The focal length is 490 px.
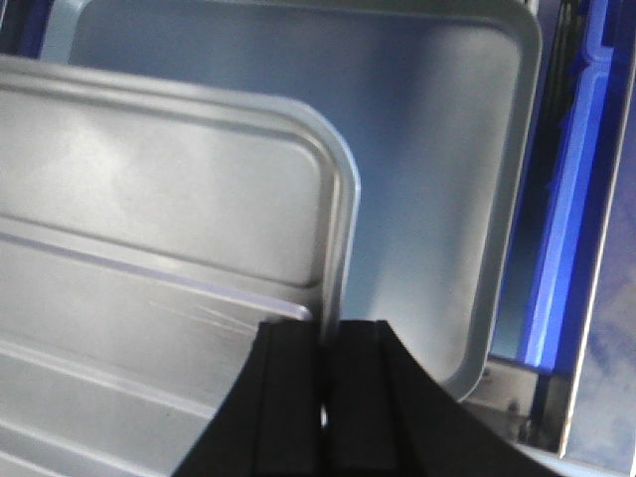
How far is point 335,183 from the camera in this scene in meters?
0.128

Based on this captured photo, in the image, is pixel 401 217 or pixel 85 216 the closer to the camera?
pixel 85 216

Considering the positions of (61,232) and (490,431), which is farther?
(61,232)

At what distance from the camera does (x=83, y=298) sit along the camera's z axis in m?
0.160

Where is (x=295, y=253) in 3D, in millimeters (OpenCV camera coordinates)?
(-6, 8, 133)

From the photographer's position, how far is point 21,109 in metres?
0.158

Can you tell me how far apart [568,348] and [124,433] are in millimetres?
222

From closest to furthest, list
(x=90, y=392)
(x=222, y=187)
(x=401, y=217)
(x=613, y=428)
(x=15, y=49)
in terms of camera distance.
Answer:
(x=222, y=187), (x=90, y=392), (x=613, y=428), (x=401, y=217), (x=15, y=49)

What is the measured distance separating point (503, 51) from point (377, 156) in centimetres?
10.3

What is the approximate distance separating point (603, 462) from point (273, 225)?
0.756 feet

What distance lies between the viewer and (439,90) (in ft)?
1.053

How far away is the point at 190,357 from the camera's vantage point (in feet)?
0.495

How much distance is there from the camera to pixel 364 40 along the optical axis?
33.8 centimetres

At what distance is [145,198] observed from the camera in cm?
14.9

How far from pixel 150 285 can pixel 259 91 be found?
23.0cm

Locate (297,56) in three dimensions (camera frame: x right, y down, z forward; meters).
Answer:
(-0.015, -0.117, 0.347)

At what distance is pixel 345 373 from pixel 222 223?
0.213 feet

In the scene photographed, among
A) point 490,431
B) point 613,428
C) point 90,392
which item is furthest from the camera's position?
point 613,428

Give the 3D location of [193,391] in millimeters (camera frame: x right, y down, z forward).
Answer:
(-39, 52, 153)

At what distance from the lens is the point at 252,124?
0.134m

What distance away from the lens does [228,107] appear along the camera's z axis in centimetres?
13.4

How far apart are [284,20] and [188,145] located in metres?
0.244
